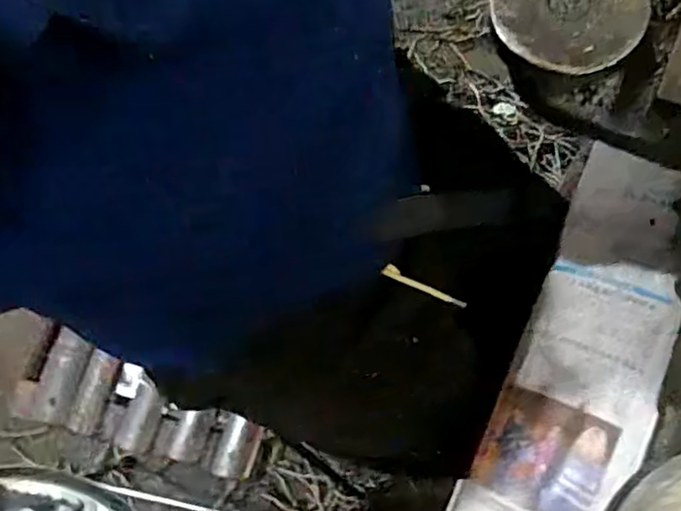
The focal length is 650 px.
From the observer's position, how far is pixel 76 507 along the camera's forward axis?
1.879 feet

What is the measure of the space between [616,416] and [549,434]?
0.052 meters

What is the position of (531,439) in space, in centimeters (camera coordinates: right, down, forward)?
(14.6, 14.0, 47.6)

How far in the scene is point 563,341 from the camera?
495mm

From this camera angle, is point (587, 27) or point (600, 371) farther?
point (600, 371)

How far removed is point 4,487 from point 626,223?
1.871 feet

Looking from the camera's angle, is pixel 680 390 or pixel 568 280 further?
pixel 568 280

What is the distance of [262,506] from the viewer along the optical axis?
3.907 ft

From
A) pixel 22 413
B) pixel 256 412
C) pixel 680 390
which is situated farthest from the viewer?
pixel 22 413

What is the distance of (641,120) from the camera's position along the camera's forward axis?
407 mm

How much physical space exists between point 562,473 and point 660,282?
0.165 meters

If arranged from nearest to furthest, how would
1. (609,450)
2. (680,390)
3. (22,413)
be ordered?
(680,390), (609,450), (22,413)

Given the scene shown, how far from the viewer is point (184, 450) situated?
2.128 feet

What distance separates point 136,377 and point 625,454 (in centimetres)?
46.4

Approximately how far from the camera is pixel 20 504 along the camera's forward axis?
0.573m

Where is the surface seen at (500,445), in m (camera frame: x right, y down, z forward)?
(0.123, 0.147, 0.485)

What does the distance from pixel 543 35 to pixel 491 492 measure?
322 mm

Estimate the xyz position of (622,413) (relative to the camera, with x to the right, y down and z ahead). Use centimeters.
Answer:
(20.9, 11.7, 45.7)

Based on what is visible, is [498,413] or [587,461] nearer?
[587,461]

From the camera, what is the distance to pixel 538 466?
0.466 m

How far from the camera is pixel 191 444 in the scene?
648 millimetres

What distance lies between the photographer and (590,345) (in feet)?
1.594
